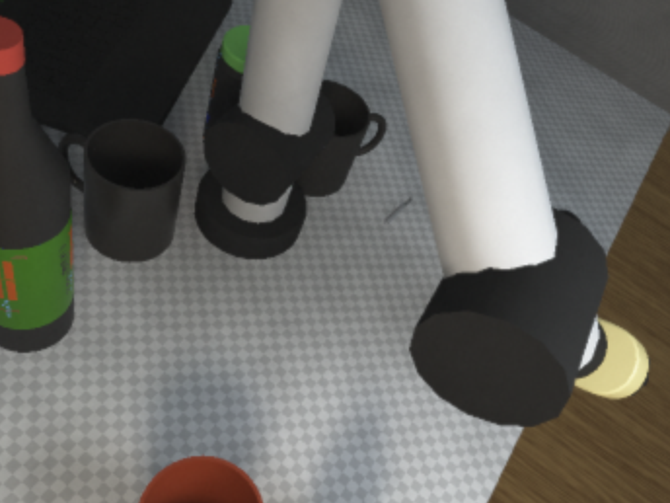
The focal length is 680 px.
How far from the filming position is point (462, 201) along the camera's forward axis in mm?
370

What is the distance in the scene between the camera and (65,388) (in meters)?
0.57

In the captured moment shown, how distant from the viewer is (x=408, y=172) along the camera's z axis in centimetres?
85.9

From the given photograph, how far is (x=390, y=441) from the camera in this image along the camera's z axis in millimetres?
631

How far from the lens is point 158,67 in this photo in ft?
2.72

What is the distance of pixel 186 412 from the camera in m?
0.59

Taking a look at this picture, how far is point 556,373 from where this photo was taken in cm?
34.5
